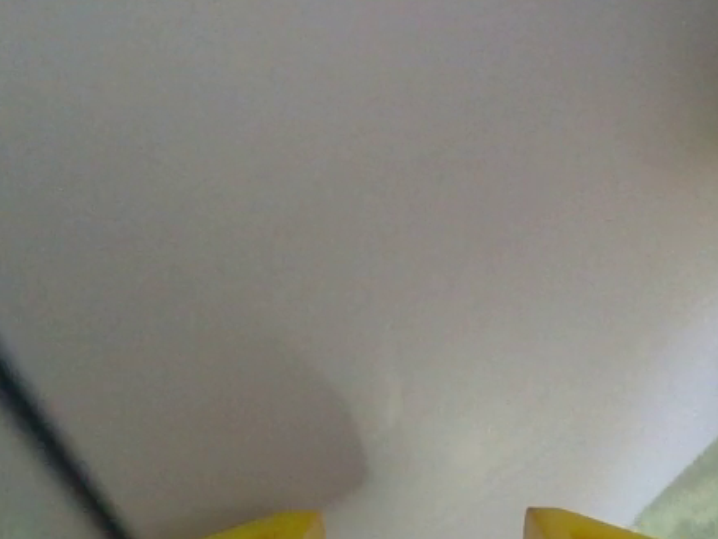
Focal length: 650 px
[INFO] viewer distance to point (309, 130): 13.3 centimetres
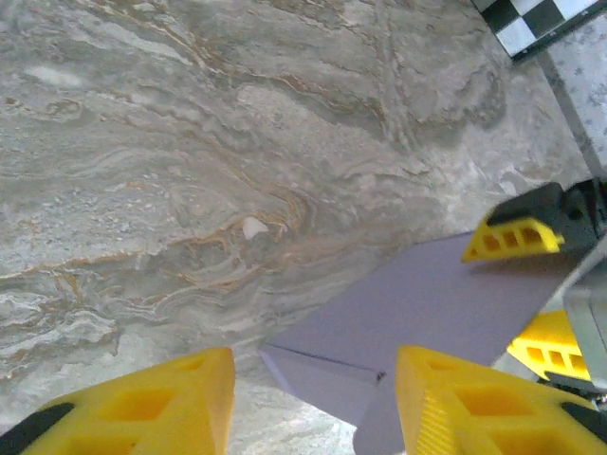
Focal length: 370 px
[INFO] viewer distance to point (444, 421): 6.1 centimetres
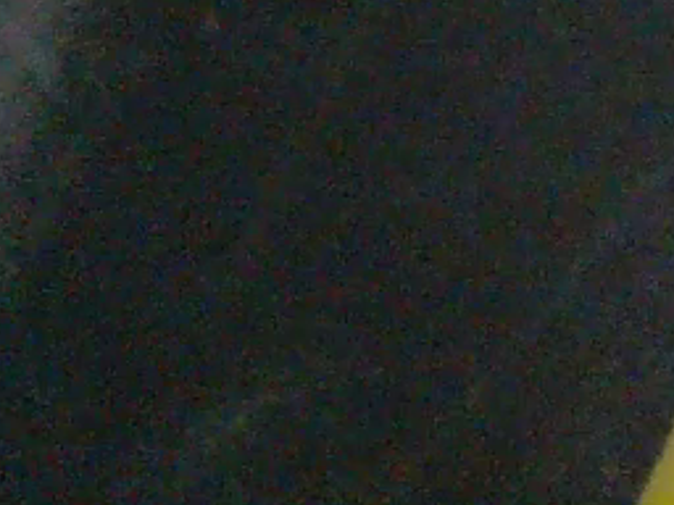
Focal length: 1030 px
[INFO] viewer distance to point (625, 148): 3.9 centimetres
